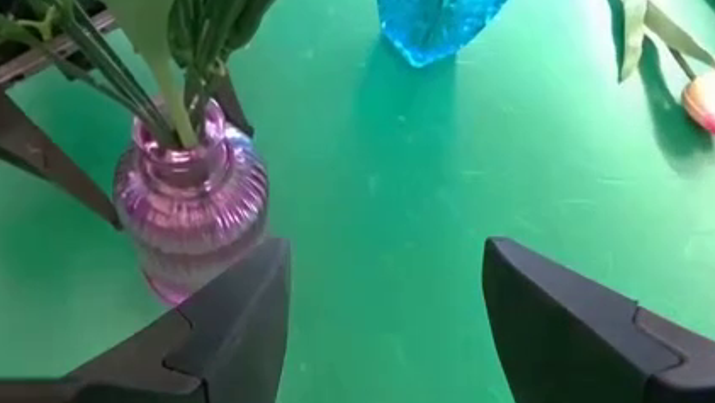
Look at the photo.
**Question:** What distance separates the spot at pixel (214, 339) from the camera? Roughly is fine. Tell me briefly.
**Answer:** I'd estimate 7 cm.

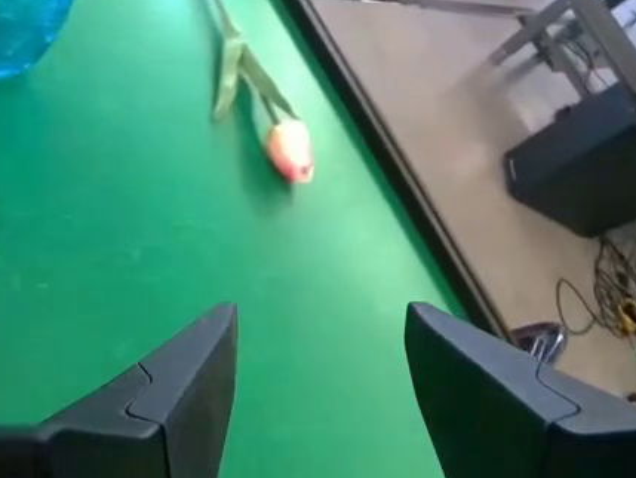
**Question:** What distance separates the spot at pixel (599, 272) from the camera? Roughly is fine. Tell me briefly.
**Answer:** I'd estimate 252 cm.

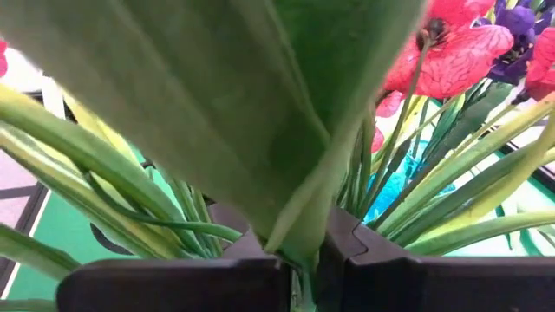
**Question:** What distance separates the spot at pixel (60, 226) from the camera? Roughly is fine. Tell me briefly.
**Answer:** I'd estimate 36 cm.

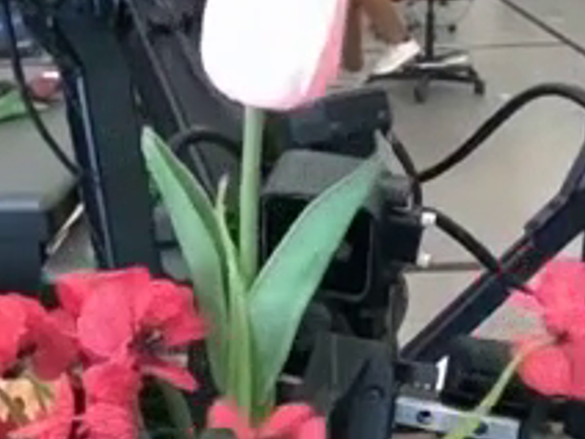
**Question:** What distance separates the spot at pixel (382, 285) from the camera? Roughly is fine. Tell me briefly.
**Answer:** I'd estimate 35 cm.

